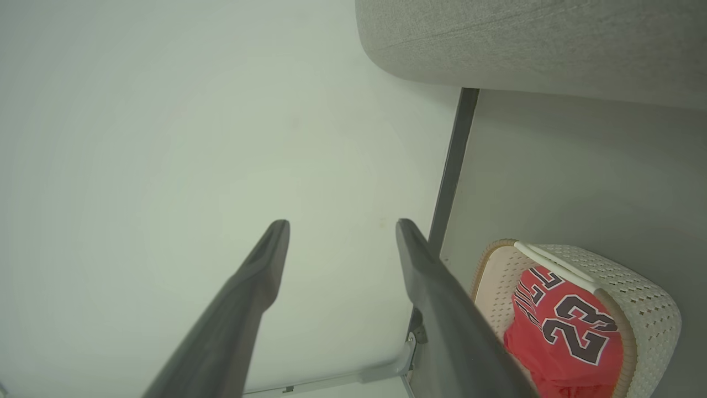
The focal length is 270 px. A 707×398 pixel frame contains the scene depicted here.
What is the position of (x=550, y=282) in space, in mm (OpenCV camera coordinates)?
(277, 90, 379)

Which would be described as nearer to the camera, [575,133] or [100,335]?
[575,133]

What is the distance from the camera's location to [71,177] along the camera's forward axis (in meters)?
0.511

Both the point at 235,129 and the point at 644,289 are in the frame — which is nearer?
the point at 644,289

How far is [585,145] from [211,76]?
65.3 cm

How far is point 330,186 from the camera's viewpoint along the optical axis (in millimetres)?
663

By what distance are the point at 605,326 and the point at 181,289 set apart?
855 mm

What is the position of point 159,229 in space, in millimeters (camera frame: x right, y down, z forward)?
(-444, 24, 609)

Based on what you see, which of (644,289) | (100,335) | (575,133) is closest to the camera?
(644,289)

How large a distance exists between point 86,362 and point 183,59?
860 mm

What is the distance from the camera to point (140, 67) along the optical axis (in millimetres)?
461

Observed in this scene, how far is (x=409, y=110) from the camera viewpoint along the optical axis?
620 mm

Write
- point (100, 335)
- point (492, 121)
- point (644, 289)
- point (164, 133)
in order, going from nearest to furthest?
point (644, 289) → point (164, 133) → point (492, 121) → point (100, 335)

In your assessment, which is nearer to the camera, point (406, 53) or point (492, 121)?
point (406, 53)

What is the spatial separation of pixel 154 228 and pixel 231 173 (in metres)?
0.221

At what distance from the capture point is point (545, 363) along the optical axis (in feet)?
1.331

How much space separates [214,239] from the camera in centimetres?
65.5

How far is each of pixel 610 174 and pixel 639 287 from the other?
0.564 feet

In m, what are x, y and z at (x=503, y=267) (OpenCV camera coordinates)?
(0.257, 0.083, 0.467)

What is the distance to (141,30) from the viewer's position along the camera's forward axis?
43.6 centimetres

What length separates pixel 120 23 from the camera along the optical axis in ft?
1.390

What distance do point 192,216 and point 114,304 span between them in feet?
1.082

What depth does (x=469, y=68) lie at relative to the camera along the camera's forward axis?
261mm
